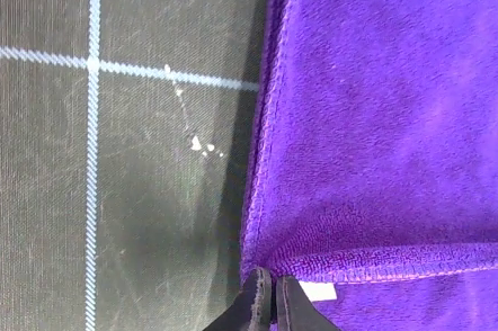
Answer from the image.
Along where the gripper points, the separation between its tips and the purple towel located at (450, 113) is 3.4 inches.
The lateral shift required before the jaws line up with the purple towel located at (450, 113) is 3.2 inches right.
